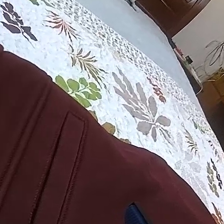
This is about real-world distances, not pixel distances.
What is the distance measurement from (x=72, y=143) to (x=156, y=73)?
1.981 feet

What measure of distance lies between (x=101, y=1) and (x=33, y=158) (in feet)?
2.90

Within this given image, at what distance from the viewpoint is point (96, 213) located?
16.3 cm

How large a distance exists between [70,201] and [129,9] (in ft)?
4.28

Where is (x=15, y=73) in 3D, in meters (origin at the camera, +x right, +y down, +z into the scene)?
(-0.064, -0.027, 0.153)

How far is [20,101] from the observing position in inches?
5.87

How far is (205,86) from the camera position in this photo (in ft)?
8.31

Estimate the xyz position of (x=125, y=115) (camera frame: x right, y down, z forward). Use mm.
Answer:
(22, 5, 371)

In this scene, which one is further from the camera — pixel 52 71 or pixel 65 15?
pixel 65 15

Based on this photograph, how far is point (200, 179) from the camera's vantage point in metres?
0.49

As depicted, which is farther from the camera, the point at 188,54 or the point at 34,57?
the point at 188,54

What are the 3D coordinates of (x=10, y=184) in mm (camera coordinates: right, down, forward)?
(-56, 41, 122)

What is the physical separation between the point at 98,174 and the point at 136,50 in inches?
24.93

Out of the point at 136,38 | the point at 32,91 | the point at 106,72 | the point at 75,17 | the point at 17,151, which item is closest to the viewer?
the point at 17,151

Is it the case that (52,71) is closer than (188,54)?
Yes

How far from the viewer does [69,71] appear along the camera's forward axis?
333 millimetres

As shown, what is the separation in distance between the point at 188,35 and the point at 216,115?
0.80 m

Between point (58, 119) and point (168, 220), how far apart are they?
16.3 centimetres

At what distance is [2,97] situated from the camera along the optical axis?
13.9cm

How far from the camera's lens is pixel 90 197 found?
165 mm

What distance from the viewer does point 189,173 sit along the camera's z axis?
0.45 m

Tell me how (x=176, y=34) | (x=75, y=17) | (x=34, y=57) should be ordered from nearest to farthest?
(x=34, y=57), (x=75, y=17), (x=176, y=34)

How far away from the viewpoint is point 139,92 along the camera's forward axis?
50.4cm
